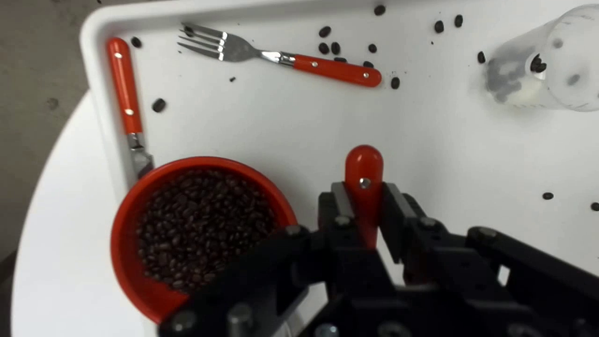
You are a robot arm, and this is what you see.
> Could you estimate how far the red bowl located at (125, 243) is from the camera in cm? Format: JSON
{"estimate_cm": 30.6}
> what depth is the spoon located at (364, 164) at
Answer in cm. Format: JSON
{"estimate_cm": 15.9}
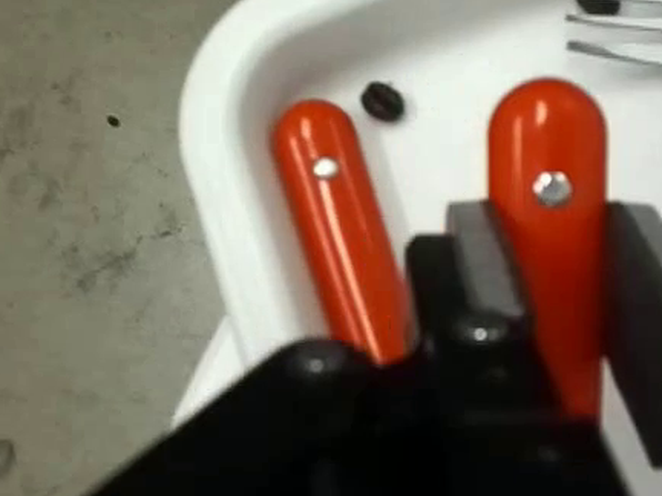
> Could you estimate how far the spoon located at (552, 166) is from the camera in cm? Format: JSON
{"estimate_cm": 16.0}
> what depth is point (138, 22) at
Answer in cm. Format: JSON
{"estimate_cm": 98.9}
